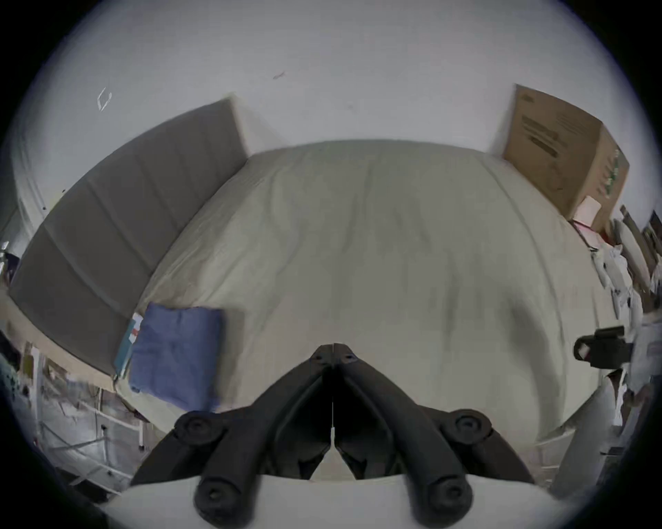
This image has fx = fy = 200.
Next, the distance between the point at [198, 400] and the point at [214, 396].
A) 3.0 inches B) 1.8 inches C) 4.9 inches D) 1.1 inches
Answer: D)
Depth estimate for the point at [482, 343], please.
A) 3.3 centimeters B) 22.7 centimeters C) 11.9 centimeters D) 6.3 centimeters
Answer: B)
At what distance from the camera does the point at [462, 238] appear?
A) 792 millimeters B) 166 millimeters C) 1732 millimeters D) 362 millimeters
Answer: D)
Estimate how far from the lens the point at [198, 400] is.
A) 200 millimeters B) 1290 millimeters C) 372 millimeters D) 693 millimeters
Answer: A)
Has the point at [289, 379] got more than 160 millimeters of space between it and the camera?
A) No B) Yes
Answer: A)
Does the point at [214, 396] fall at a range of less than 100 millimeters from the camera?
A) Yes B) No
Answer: B)
